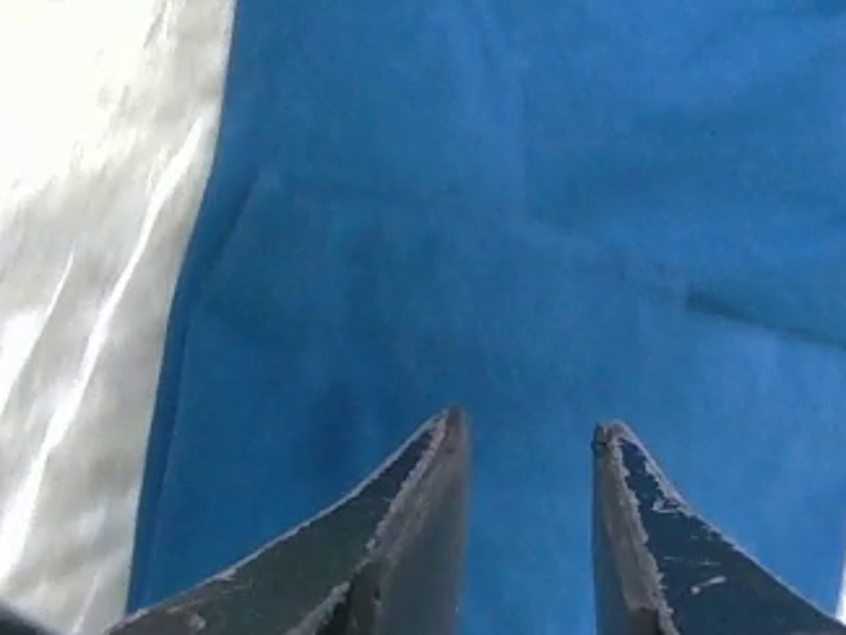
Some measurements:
Which way is the blue fabric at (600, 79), left or right of the gripper jaws?
right
Along the tool's pointing axis, how far past the tip is the blue fabric? Use cm. A rough figure will do. Say it as you would aloud.
thirteen centimetres
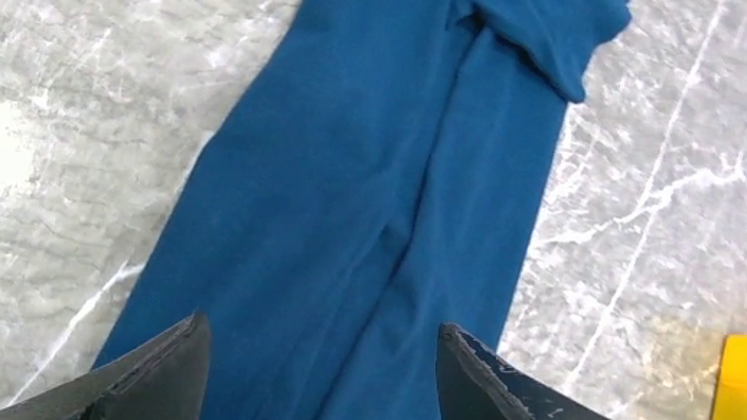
Which way is the blue fabric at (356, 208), left or right of the gripper jaws?
right
Along the tool's pointing axis, how far past the tip is the blue fabric? Use cm. A rough figure will do. Say it as you would aloud.
thirteen centimetres
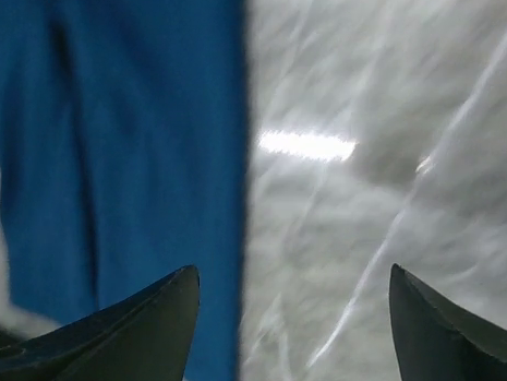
Which way is the blue fabric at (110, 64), left or right of the gripper jaws?
left
Along the tool's pointing axis, how far past the tip is the blue fabric? Use cm. A rough figure will do. Say it as you would aloud.
twelve centimetres
